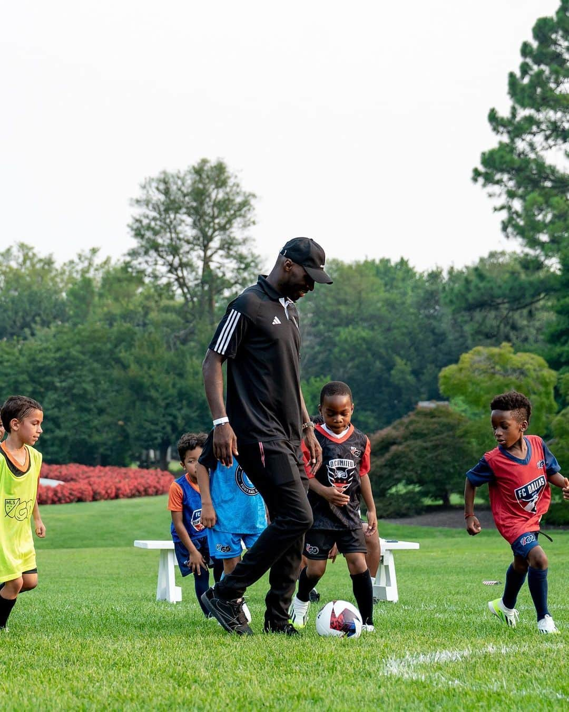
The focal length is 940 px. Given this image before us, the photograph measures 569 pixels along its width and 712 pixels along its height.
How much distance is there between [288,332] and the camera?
19.1 feet

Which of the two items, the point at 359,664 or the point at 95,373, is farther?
the point at 95,373

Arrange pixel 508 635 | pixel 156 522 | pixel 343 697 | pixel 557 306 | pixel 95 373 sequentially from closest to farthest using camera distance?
1. pixel 343 697
2. pixel 508 635
3. pixel 156 522
4. pixel 557 306
5. pixel 95 373

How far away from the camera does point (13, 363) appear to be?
55.9m

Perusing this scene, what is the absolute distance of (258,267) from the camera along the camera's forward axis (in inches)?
2405

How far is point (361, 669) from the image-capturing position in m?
4.55

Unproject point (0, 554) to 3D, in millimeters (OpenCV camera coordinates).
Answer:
(-1871, 1305, 6203)

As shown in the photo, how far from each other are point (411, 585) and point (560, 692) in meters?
7.82

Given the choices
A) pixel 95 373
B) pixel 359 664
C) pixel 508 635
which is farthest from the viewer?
pixel 95 373

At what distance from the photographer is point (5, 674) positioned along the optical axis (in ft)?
14.8

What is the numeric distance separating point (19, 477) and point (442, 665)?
316 cm

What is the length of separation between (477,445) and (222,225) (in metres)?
35.3

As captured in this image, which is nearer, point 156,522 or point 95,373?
point 156,522

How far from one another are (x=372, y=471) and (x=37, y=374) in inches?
1259

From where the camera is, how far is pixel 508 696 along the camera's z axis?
12.9 feet

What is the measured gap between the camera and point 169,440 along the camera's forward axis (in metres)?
54.6

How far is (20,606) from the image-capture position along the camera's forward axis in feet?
28.0

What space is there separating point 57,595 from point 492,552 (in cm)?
1032

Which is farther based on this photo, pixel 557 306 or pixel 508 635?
pixel 557 306

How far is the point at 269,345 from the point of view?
5.78 metres

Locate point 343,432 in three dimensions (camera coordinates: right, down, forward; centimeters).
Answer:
(42, 54, 662)

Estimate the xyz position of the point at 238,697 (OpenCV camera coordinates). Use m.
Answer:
(-0.19, 1.43, 3.94)

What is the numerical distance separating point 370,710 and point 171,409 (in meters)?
49.9
